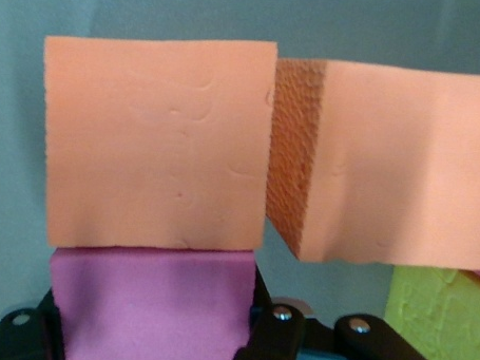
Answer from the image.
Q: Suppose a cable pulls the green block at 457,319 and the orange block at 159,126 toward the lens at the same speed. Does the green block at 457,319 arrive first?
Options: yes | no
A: no
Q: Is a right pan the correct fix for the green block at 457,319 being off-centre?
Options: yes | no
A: yes
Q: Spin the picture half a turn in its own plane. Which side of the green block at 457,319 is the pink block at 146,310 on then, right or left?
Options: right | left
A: right
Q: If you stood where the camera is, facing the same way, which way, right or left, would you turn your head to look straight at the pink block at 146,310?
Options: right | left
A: left
